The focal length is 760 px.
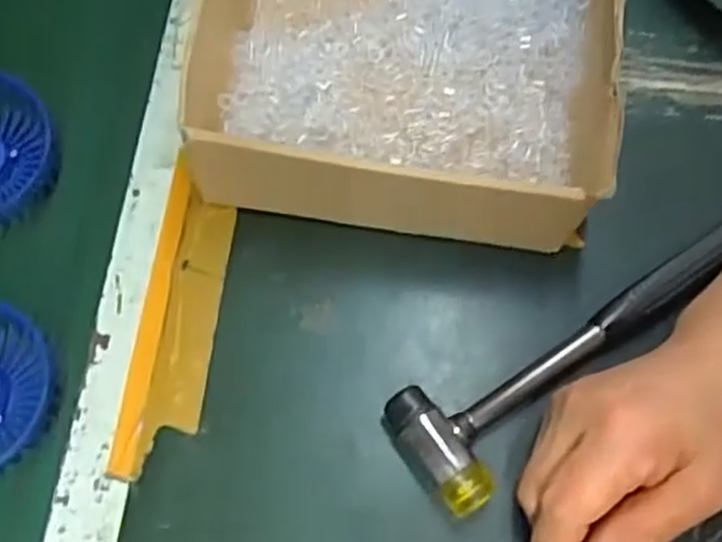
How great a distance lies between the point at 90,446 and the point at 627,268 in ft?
0.97

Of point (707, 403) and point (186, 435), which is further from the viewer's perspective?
point (186, 435)

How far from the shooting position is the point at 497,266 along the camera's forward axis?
1.347 feet

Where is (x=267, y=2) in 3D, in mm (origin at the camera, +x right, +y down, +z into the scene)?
(-54, -154, 445)

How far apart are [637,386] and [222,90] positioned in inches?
10.31

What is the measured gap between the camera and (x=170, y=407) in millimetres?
374

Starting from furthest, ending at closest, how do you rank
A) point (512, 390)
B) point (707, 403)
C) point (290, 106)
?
point (290, 106) > point (512, 390) > point (707, 403)

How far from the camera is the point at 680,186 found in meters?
0.44

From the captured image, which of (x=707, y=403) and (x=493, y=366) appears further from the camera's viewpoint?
(x=493, y=366)

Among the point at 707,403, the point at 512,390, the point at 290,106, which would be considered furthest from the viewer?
the point at 290,106

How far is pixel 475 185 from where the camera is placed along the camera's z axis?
0.35 meters

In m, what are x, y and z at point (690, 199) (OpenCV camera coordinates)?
(0.191, -0.041, 0.436)

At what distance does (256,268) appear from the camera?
1.331 ft

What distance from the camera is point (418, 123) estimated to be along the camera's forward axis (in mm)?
426

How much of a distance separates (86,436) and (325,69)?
0.751 ft

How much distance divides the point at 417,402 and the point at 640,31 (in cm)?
27.5

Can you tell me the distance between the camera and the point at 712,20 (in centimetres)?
47.3

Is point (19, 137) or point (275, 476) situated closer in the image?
point (275, 476)

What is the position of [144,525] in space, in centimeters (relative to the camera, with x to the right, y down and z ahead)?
(-10.0, 11.7, 35.2)

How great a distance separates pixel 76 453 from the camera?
372 millimetres

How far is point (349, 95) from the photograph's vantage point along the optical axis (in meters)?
0.43

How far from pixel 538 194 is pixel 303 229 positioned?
0.434ft

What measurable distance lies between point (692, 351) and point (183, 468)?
24.1 centimetres
